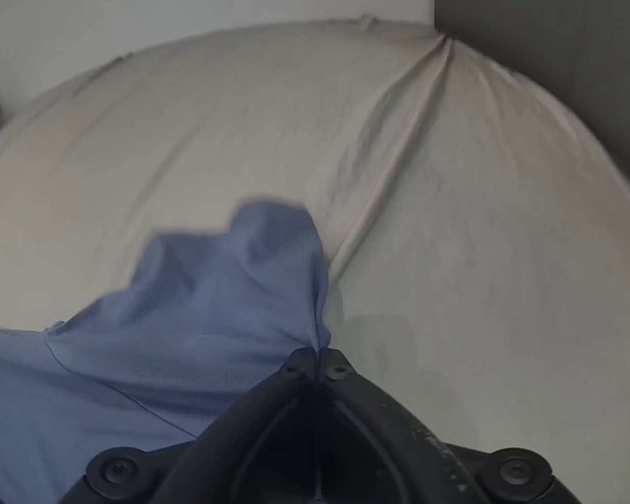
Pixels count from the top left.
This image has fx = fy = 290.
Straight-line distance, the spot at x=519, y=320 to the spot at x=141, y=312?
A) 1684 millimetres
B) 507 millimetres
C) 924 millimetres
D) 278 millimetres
D) 278 millimetres
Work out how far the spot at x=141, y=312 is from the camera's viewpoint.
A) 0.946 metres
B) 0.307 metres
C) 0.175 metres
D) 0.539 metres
C) 0.175 metres
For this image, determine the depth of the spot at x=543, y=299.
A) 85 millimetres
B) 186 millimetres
B) 186 millimetres
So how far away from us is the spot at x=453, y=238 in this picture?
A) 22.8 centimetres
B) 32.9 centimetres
A) 22.8 centimetres
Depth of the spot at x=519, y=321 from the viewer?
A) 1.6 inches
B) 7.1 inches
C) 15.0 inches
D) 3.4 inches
B) 7.1 inches
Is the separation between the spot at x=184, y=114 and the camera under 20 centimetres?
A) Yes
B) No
B) No
